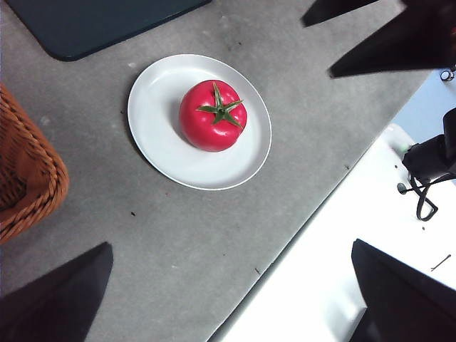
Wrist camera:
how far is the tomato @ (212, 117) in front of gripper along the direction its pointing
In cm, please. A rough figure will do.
Approx. 26 centimetres.

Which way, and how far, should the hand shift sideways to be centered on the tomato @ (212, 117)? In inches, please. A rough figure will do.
Just about 1 inch left.

